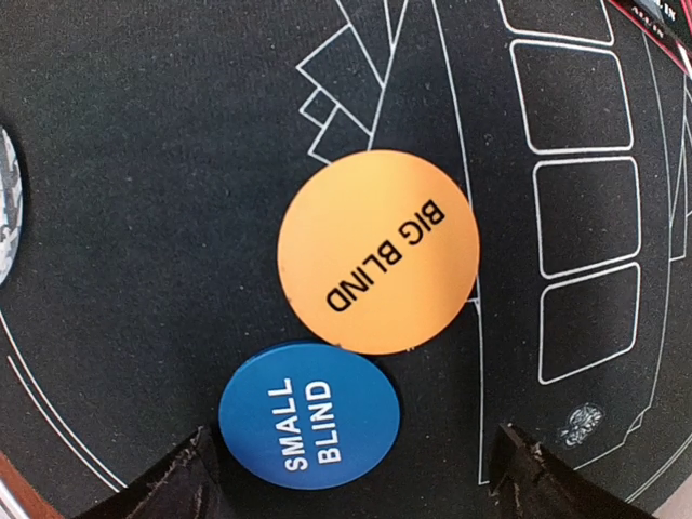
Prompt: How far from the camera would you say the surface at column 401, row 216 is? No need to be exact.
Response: Close to 8 cm.

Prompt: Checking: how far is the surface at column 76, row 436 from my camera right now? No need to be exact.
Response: 9 cm or so.

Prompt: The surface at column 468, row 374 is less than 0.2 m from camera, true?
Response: Yes.

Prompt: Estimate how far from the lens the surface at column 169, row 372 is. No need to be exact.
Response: Somewhere near 9 cm.

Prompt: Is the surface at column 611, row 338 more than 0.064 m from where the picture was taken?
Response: Yes.

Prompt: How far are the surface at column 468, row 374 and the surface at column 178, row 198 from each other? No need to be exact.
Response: About 9 cm, straight-line.

